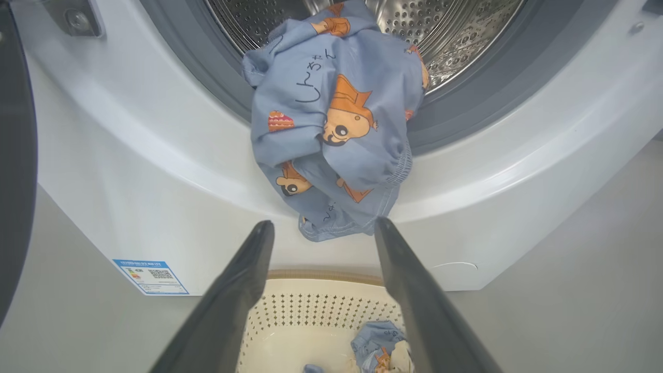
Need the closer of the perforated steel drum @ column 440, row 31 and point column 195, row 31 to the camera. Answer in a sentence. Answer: Comparing how far the perforated steel drum @ column 440, row 31 and point column 195, row 31 are from the camera, the nearer is point column 195, row 31.
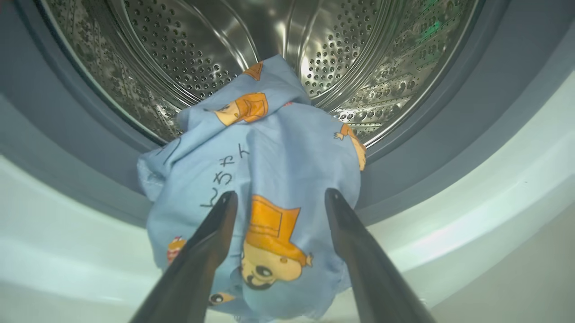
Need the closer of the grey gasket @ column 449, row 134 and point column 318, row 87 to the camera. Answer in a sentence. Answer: Comparing how far the grey gasket @ column 449, row 134 and point column 318, row 87 are from the camera, the nearer is the grey gasket @ column 449, row 134.
